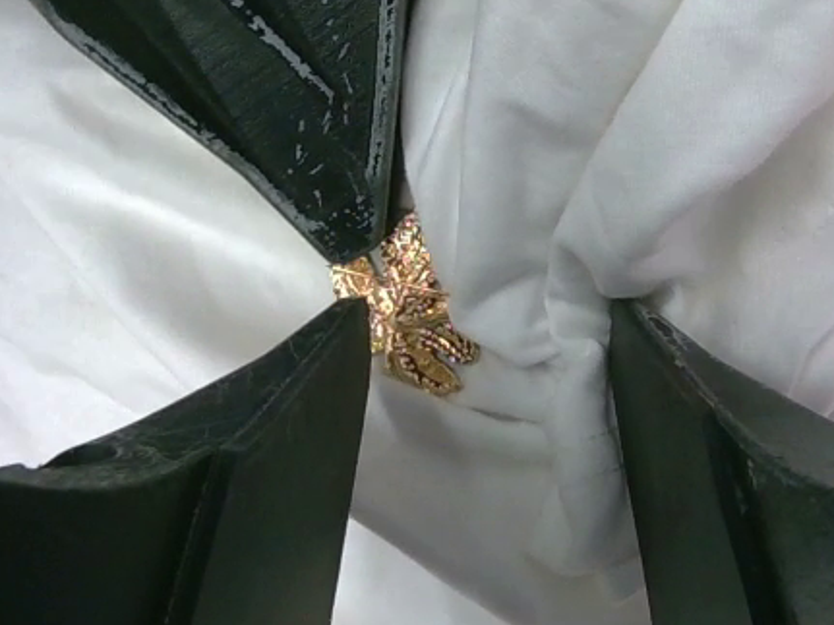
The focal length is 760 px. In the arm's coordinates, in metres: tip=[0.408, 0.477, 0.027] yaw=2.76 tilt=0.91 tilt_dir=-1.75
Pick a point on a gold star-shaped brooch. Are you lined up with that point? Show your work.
Gold star-shaped brooch: at (407, 312)
Going straight down, the gripper lands at: (488, 314)
Offset right in the picture ≈ -0.017 m
Offset up in the picture ≈ 0.000 m
Picture right, in the arm's axes = (cos(yaw), sin(yaw)) = (cos(2.76), sin(2.76)) = (-0.928, 0.372)
Picture up, in the arm's axes = (-sin(yaw), cos(yaw)) = (-0.372, -0.928)
Move = offset right × picture right + offset up × picture up = -0.017 × (-0.928, 0.372) + 0.000 × (-0.372, -0.928) = (0.016, -0.006) m
Target = tip + move = (0.408, 0.477) + (0.016, -0.006) = (0.424, 0.471) m
Distance to move = √(0.016² + (-0.006)²) = 0.017 m
Lined up (within 0.02 m)? 0.017 < 0.02, so yes
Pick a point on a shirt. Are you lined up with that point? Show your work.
Shirt: at (790, 37)
Going straight down, the gripper lands at: (488, 314)
Offset right in the picture ≈ 0.053 m
Offset up in the picture ≈ 0.044 m
Picture right, in the arm's axes = (cos(yaw), sin(yaw)) = (cos(2.76), sin(2.76)) = (-0.928, 0.372)
Picture up, in the arm's axes = (-sin(yaw), cos(yaw)) = (-0.372, -0.928)
Move = offset right × picture right + offset up × picture up = 0.053 × (-0.928, 0.372) + 0.044 × (-0.372, -0.928) = (-0.066, -0.021) m
Target = tip + move = (0.408, 0.477) + (-0.066, -0.021) = (0.342, 0.456) m
Distance to move = √((-0.066)² + (-0.021)²) = 0.069 m
Lined up (within 0.02 m)? 0.069 ≥ 0.02, so no
